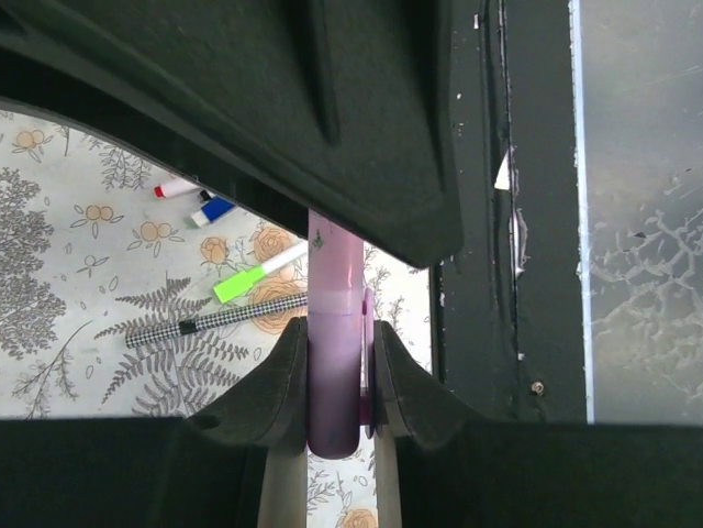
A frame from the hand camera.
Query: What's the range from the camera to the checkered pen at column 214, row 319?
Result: approx. 31.5 cm
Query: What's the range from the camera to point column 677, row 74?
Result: approx. 39.8 cm
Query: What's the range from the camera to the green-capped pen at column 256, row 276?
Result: approx. 32.0 cm
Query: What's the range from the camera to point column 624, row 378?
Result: approx. 38.7 cm
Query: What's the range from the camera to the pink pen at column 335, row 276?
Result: approx. 11.7 cm
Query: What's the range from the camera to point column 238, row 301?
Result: approx. 32.7 cm
